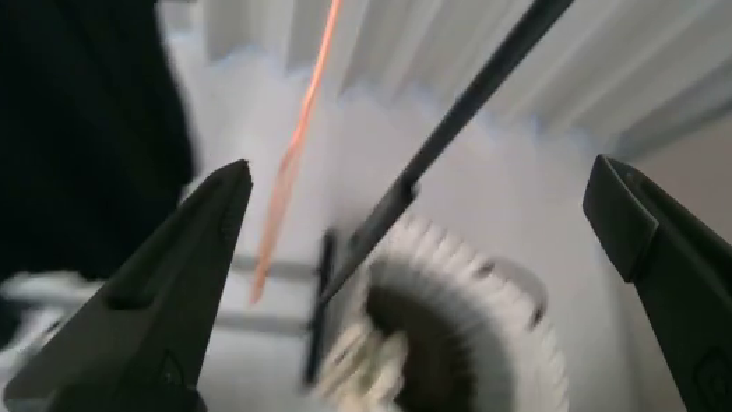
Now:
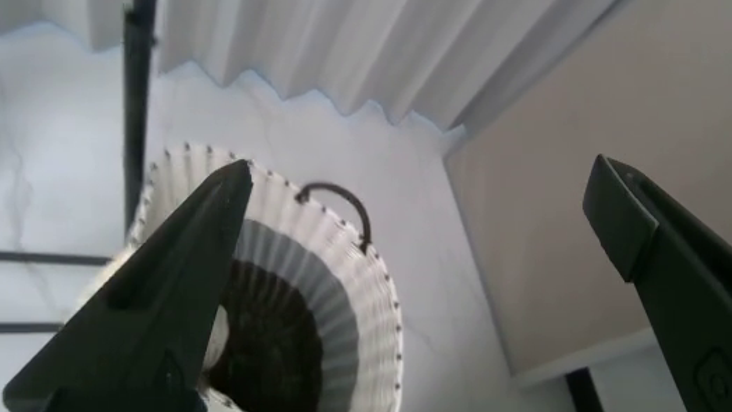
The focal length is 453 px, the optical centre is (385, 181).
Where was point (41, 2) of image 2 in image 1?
[249, 33]
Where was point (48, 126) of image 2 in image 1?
[256, 147]
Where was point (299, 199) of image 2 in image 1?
[483, 268]
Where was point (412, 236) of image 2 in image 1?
[558, 258]
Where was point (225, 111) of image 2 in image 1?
[393, 128]
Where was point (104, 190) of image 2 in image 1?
[299, 206]
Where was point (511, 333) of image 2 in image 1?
[652, 368]
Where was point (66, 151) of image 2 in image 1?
[270, 170]
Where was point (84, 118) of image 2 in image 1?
[282, 138]
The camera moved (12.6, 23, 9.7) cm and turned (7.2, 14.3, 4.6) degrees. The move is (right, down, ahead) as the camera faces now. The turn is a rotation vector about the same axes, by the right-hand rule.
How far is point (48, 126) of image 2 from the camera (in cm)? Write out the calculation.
In image 1: (256, 147)
Lens distortion: small
Corrected for the turn = (256, 147) rotated by (-7.2, -14.3, -4.6) degrees = (121, 220)
Shift in y = 220 - 126 = 94 px
Pixels from centre = 220 - 181 = 39 px
Depth = (focal length · move down - pixels from centre · move ahead) / shift = (453 · 23 - 39 · 9.7) / 94 = (10419 - 378.3) / 94 = 10040.7 / 94 = 106.8 cm
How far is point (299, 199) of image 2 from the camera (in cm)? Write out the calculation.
In image 1: (483, 268)
Lens distortion: small
Corrected for the turn = (483, 268) rotated by (-7.2, -14.3, -4.6) degrees = (379, 322)
Shift in y = 322 - 199 = 123 px
Pixels from centre = 322 - 181 = 141 px
Depth = (focal length · move down - pixels from centre · move ahead) / shift = (453 · 23 - 141 · 9.7) / 123 = (10419 - 1367.7) / 123 = 9051.3 / 123 = 73.6 cm
